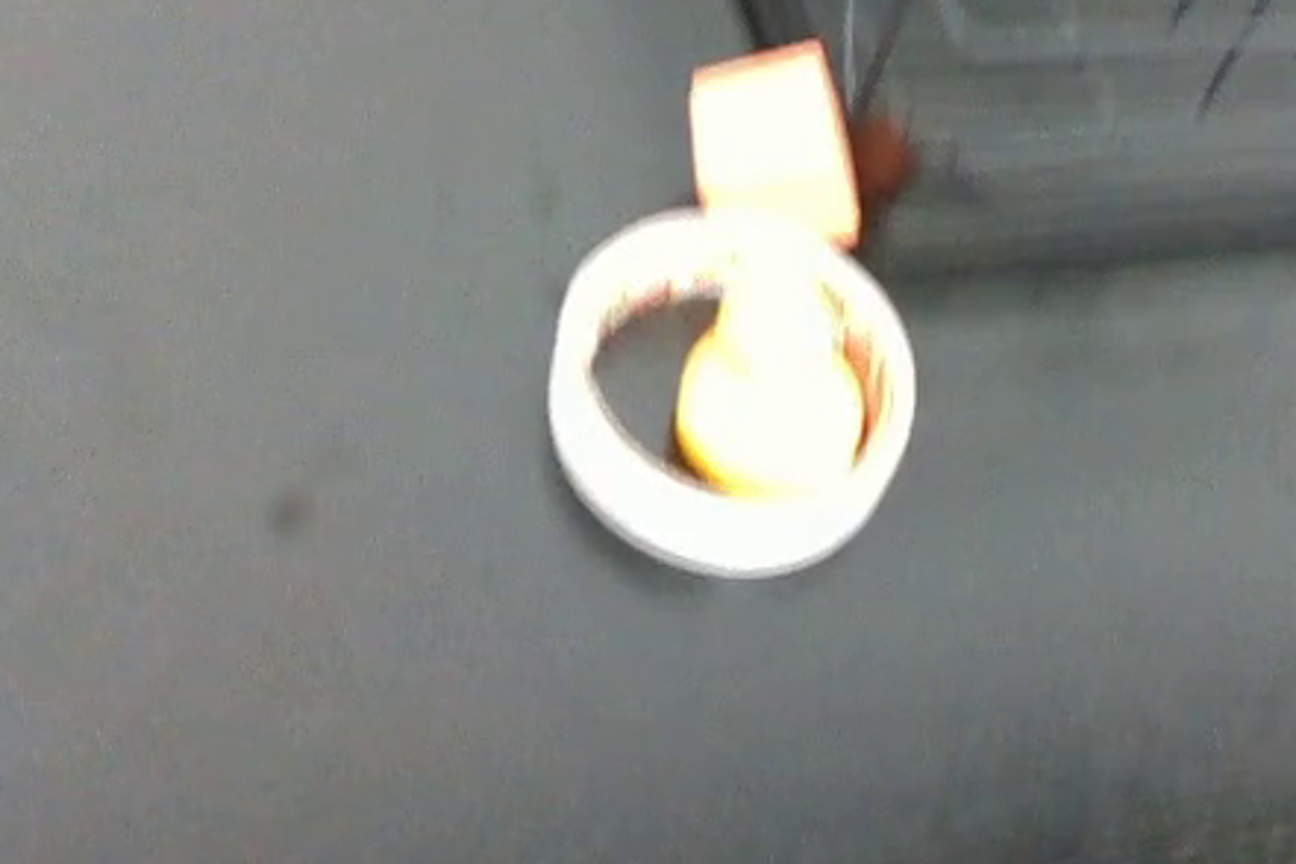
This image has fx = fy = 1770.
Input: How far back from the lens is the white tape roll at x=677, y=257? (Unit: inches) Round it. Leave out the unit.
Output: 19
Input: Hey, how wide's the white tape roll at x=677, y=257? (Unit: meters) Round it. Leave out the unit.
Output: 0.09
